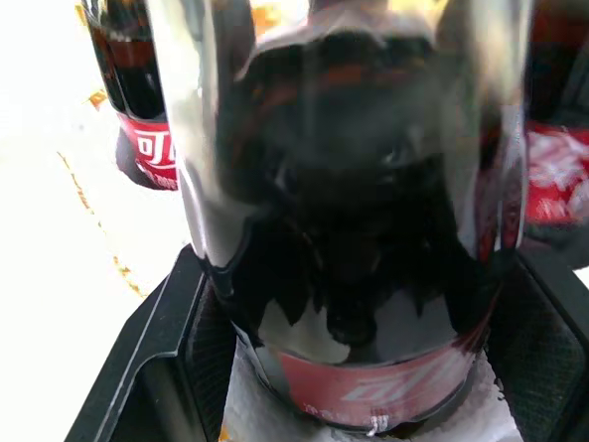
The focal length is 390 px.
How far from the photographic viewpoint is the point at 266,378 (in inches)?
3.04

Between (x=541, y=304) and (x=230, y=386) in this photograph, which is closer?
(x=541, y=304)

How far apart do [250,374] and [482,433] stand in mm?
52

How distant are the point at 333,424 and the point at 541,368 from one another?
3.9 cm

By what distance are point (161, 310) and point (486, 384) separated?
70 millimetres

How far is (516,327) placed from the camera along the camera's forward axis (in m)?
0.070

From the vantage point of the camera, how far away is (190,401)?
0.064 metres

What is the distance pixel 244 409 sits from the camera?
0.086 m

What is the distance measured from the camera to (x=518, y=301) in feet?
0.225

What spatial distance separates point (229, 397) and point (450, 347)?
49 millimetres

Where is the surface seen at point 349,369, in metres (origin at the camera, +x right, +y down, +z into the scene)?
(0.009, 0.024, 0.062)

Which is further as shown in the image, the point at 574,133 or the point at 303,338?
the point at 574,133

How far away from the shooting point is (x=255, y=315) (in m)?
0.062

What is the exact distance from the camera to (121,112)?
0.384 ft

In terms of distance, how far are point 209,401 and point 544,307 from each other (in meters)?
0.058

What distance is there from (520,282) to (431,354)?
0.022 metres

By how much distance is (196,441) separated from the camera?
0.068 meters

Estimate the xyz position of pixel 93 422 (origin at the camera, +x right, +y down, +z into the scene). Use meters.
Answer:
(-0.028, 0.028, 0.053)

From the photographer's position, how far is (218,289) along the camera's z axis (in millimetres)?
66

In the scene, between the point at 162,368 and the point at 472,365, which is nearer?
the point at 162,368

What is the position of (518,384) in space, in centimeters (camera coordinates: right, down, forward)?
(4.1, 3.0, 7.1)
